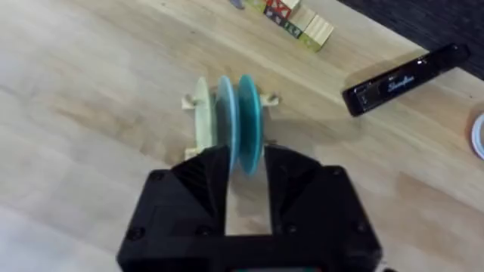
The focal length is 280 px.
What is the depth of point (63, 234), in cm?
35.6
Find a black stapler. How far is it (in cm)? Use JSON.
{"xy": [405, 79], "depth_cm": 33.7}
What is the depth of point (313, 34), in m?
0.359
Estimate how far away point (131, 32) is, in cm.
36.7
